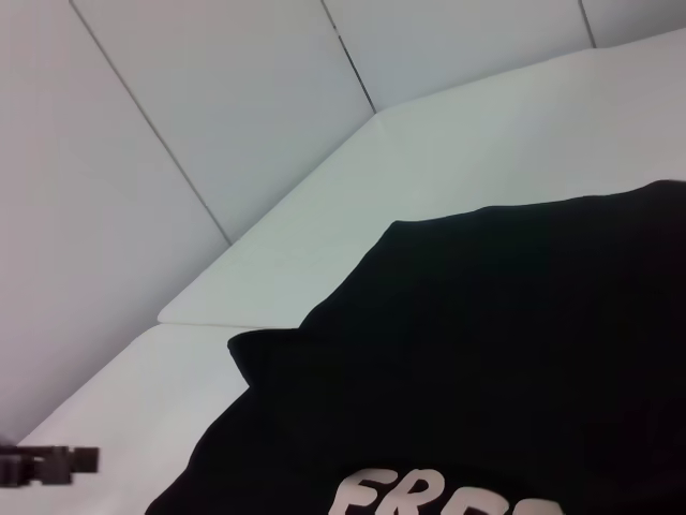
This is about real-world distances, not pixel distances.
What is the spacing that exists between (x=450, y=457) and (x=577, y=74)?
0.632 metres

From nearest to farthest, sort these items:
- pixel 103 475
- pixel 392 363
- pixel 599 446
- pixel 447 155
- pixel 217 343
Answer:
pixel 599 446 < pixel 392 363 < pixel 103 475 < pixel 217 343 < pixel 447 155

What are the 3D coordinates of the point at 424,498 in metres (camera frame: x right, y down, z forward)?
(0.044, 0.139, 0.381)

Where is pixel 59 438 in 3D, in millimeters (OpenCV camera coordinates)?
(-310, 191, 702)

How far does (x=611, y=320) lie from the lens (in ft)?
1.409

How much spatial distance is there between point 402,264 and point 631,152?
0.236 m

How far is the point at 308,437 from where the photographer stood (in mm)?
479

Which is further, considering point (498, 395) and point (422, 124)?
point (422, 124)

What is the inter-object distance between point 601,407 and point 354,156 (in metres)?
0.722

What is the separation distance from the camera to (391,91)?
1.149 m

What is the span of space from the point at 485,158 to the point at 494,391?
0.406 m

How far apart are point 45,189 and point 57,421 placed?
28.6 centimetres

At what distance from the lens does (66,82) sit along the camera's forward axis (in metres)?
0.832

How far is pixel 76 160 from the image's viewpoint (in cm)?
84.3

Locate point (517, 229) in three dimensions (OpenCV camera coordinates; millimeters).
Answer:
(152, -27, 587)

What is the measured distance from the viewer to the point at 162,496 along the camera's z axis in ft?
1.658

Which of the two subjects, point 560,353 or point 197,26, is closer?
point 560,353

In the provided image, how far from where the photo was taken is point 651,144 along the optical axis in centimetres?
60.7

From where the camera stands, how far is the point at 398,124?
3.485ft

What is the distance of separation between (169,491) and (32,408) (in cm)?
40.6

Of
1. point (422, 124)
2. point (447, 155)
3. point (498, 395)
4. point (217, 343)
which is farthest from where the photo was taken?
point (422, 124)

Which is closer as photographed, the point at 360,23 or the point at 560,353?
the point at 560,353

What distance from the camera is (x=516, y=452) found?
1.235 feet
